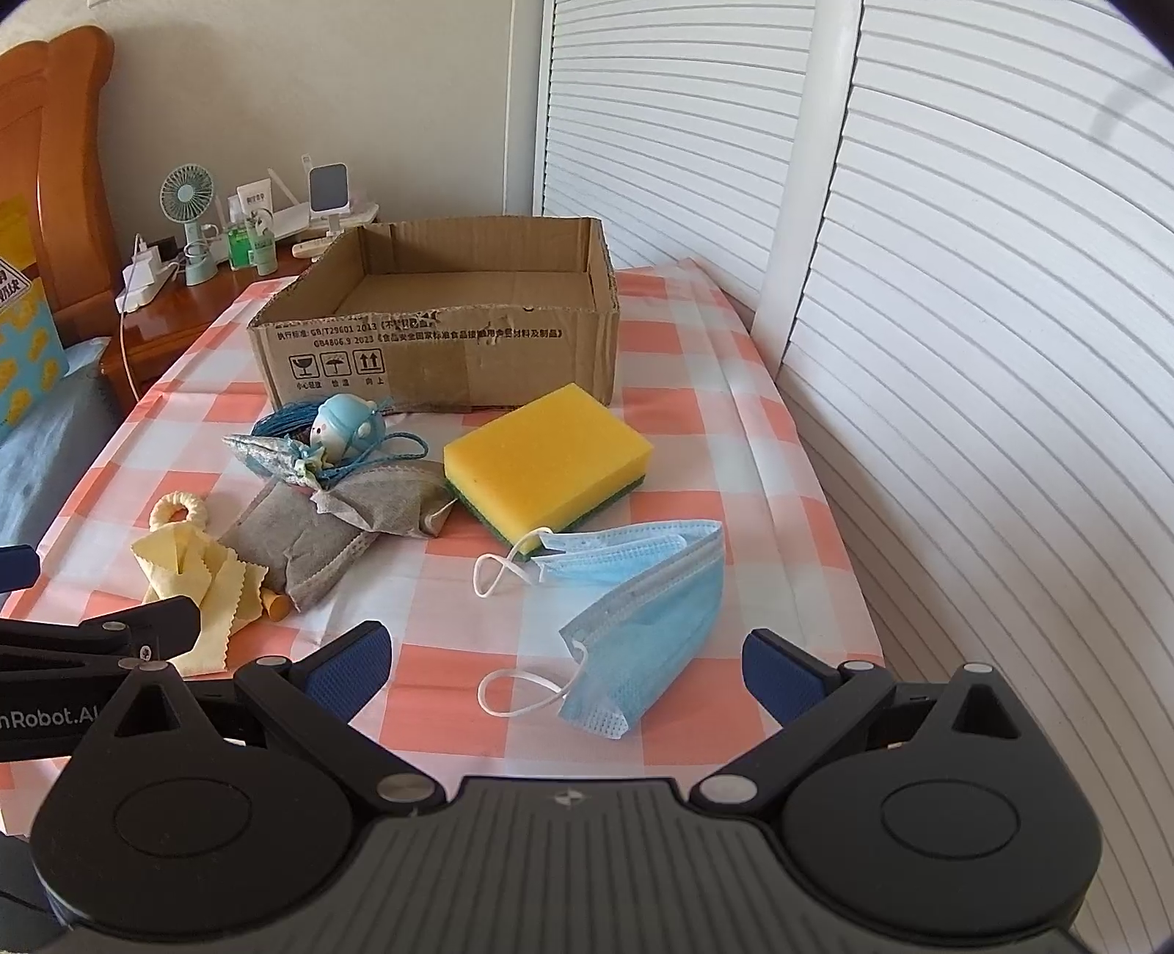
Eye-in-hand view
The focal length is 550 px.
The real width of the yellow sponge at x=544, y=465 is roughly 10 cm.
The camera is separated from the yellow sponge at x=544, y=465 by 29 cm.
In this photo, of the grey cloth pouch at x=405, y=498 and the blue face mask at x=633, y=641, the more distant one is the grey cloth pouch.
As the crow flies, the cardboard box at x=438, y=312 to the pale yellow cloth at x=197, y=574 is 21 cm.
